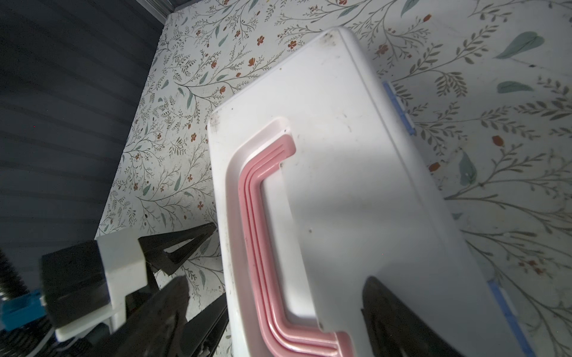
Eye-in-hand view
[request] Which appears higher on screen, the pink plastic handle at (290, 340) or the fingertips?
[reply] The fingertips.
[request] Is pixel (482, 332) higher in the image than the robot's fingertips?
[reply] No.
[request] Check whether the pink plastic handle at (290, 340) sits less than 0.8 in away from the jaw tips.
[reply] No.
